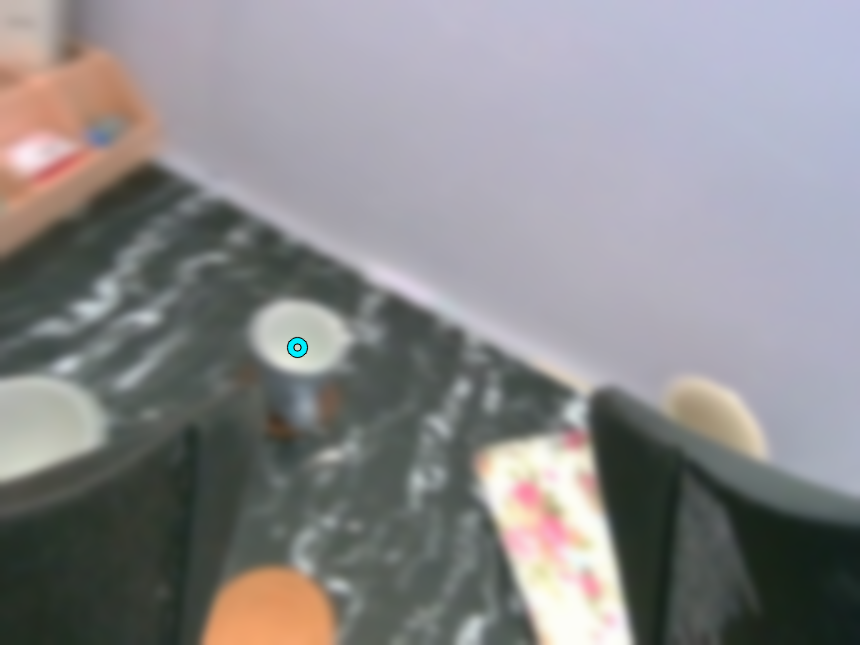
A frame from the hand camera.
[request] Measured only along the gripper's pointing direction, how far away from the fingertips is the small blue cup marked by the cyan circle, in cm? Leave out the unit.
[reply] 19.7
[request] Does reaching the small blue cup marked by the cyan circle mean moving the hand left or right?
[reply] left
